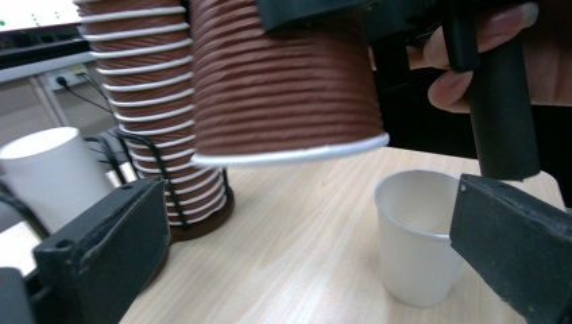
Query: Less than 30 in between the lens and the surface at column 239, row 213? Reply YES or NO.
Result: YES.
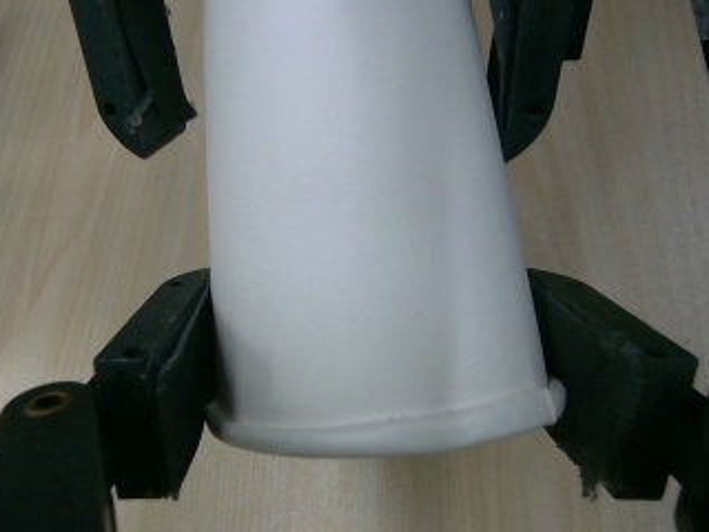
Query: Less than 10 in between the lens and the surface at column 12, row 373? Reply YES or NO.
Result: YES.
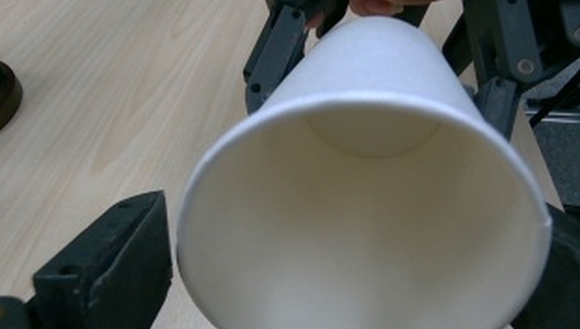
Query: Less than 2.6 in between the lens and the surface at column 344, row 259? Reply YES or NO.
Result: NO.
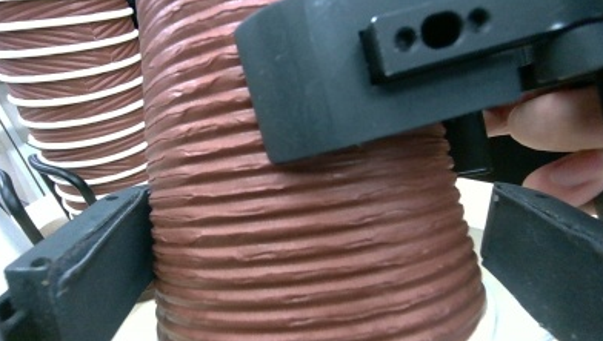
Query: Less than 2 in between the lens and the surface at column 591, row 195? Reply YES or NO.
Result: NO.
